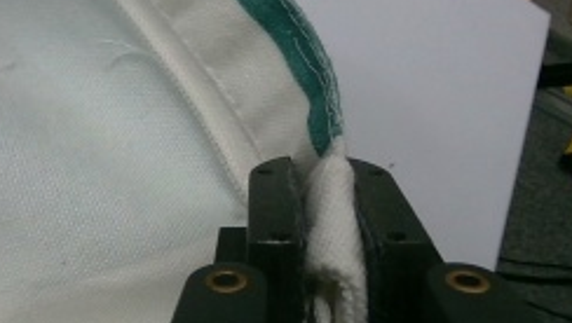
- camera depth of the spot at (x=561, y=52) (m): 1.297
- distance camera to the spot at (x=521, y=214) (m): 1.034
- the spot at (x=530, y=188) distance from viewpoint (m): 1.072
- the spot at (x=364, y=40) depth value (m): 0.252
- range to the spot at (x=350, y=125) (m): 0.223
- deeper object, the spot at (x=254, y=293) vs the spot at (x=481, y=132): spot at (x=481, y=132)
- the spot at (x=481, y=132) distance from the spot at (x=364, y=40) (m): 0.071
